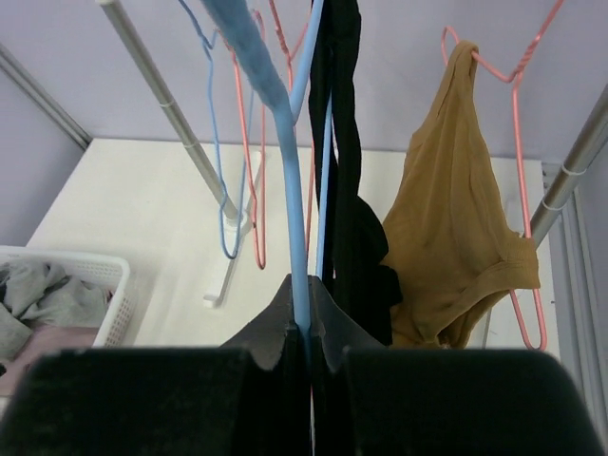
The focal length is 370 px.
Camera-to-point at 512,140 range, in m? Roughly 0.720 metres
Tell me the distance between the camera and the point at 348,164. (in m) Roughly 0.208 metres
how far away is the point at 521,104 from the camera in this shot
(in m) Roughly 0.646 metres
